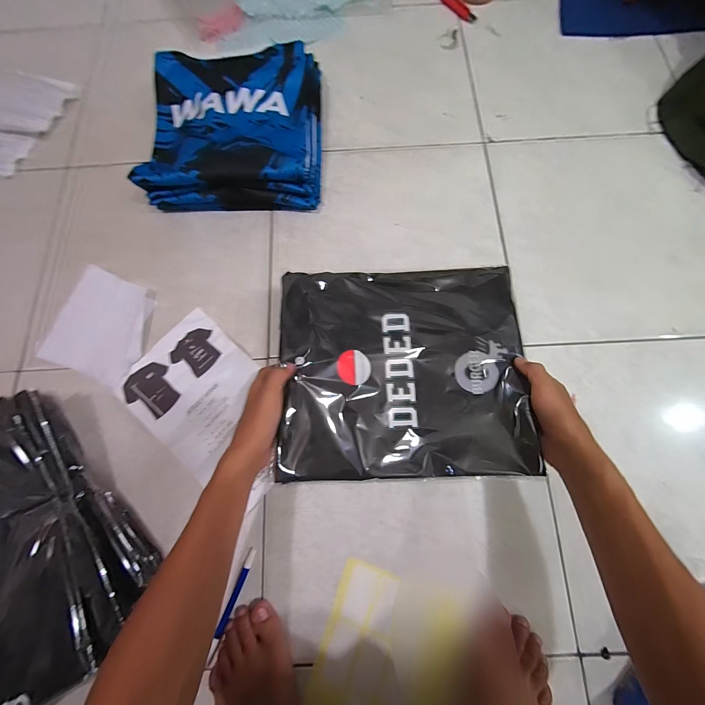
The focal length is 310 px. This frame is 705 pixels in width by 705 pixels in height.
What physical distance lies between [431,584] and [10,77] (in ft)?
3.890

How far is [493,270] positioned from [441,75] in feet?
1.632

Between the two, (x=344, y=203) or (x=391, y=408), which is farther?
(x=344, y=203)

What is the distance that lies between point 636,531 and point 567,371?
0.244m

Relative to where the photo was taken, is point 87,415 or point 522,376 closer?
point 522,376

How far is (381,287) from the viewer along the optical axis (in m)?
0.451

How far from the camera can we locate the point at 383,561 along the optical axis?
416 millimetres

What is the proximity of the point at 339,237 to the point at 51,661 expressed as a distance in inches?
25.08

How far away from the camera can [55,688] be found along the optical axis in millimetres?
326

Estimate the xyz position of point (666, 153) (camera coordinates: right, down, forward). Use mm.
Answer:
(571, -361, 568)

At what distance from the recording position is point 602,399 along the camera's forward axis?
1.536ft

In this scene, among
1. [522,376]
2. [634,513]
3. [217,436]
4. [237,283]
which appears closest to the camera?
[634,513]

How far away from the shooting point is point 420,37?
2.218ft

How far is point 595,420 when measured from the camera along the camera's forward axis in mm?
459

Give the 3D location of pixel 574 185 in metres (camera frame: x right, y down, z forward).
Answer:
(0.396, -0.299, 0.558)

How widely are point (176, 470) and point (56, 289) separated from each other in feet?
1.316

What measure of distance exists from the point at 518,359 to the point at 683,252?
417mm

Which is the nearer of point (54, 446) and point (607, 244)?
point (54, 446)

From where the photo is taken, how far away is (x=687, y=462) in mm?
448

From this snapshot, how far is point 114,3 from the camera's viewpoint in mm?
706

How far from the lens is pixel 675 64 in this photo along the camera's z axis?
0.635 meters

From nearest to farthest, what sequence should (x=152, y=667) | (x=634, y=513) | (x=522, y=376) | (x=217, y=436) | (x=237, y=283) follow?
1. (x=152, y=667)
2. (x=634, y=513)
3. (x=522, y=376)
4. (x=217, y=436)
5. (x=237, y=283)

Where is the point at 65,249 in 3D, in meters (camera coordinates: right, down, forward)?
(-0.518, -0.185, 0.564)
